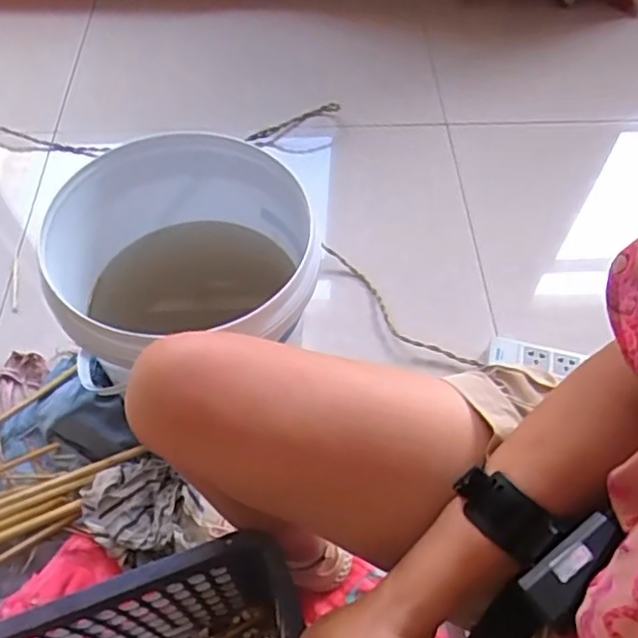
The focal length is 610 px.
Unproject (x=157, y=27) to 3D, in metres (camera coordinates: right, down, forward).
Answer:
(-0.383, -0.692, 1.444)

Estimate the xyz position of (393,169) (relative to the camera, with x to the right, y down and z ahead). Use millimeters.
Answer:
(161, -324, 1316)

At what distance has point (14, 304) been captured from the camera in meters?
1.011

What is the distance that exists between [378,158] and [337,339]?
0.507 meters

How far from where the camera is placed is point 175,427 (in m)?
0.387

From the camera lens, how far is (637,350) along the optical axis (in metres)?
0.336

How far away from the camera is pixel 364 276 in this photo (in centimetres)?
106.7

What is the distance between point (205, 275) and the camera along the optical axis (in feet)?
3.009

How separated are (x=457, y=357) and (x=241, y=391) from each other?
0.639m

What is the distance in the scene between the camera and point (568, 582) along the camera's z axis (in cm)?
35.2

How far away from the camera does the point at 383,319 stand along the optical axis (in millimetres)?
1010

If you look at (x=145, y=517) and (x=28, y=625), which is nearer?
(x=28, y=625)

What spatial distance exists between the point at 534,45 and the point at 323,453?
1516 mm

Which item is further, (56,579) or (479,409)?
(56,579)

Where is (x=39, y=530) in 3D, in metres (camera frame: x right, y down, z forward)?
(-0.352, 0.266, 0.765)

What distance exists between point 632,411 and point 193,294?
0.692 meters

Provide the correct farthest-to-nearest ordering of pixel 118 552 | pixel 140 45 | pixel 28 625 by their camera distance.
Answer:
pixel 140 45 > pixel 118 552 > pixel 28 625

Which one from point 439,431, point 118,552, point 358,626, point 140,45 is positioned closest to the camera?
point 358,626

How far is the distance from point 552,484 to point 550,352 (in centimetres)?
59.7

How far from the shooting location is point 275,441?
39.1 cm

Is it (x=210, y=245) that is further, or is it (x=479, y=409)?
(x=210, y=245)

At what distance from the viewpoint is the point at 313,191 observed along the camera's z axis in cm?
140.8

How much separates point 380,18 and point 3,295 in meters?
1.427
